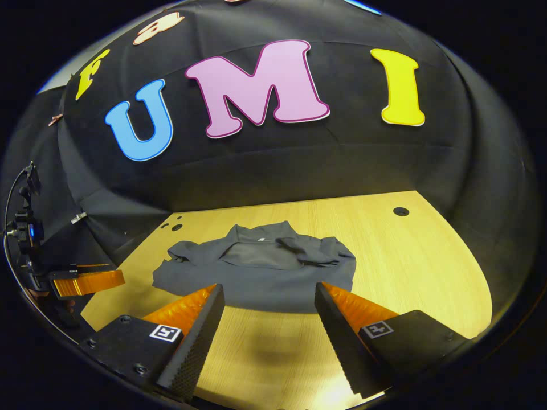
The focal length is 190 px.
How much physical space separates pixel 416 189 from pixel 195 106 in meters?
0.827

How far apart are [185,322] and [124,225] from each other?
987 mm

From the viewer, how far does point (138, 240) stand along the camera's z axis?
792 mm

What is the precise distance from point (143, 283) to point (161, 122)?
584 mm

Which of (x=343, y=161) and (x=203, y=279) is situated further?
(x=343, y=161)

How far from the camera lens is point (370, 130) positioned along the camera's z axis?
43.8cm

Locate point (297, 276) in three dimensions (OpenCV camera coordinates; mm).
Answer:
(51, 163, 341)

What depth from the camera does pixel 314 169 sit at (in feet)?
1.838

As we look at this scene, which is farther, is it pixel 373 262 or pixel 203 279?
pixel 203 279

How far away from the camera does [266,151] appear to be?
0.529m

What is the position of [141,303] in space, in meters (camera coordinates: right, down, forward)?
(-0.356, 0.302, 0.326)

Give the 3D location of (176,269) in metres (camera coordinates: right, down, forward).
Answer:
(-0.271, 0.207, 0.433)

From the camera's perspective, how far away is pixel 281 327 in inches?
9.60

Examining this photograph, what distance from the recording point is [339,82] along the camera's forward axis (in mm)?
358

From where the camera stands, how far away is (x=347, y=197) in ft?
1.988

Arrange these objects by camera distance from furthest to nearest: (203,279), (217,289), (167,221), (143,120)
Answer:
(167,221)
(143,120)
(203,279)
(217,289)

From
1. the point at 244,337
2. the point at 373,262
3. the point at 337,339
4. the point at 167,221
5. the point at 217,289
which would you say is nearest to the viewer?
the point at 337,339

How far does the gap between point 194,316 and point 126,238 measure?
101.3cm

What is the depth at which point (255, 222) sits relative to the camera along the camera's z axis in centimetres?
59.5

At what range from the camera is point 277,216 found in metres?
0.599

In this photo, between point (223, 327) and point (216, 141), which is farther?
point (216, 141)

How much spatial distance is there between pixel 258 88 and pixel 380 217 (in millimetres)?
526

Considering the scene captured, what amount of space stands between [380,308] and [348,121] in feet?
1.660
